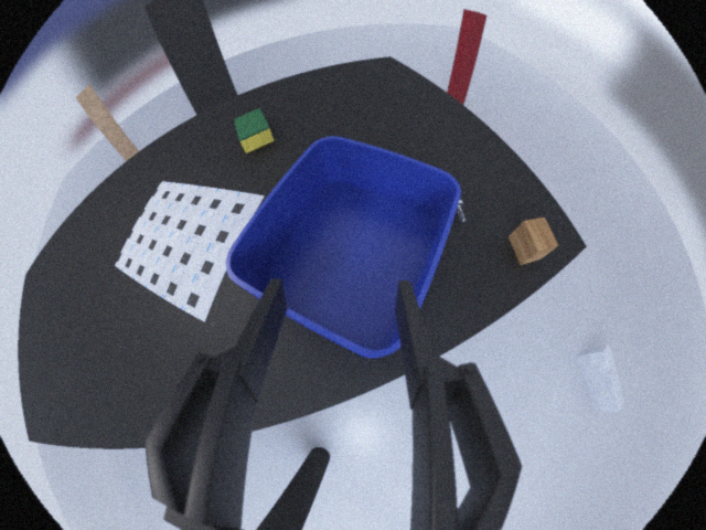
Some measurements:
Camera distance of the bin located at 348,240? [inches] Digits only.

12.5

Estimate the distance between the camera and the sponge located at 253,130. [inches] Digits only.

14.8

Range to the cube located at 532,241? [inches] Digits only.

10.3

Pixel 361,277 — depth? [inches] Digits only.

11.7

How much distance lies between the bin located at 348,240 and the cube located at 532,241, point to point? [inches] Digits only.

9.8

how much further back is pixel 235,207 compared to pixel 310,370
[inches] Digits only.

3.7

